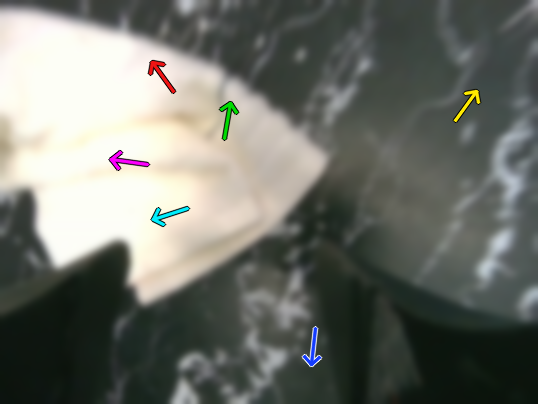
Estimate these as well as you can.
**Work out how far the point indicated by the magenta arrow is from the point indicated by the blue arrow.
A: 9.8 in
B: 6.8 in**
B: 6.8 in

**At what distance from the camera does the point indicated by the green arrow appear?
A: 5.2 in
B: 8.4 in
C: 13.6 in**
B: 8.4 in

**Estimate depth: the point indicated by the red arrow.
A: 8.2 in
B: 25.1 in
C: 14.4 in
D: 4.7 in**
A: 8.2 in

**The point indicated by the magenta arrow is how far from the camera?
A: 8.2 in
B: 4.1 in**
A: 8.2 in

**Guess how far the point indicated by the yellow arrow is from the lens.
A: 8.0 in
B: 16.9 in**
A: 8.0 in

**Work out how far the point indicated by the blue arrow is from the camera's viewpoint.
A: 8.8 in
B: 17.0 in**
A: 8.8 in

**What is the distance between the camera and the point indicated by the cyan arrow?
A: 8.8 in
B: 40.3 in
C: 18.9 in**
A: 8.8 in

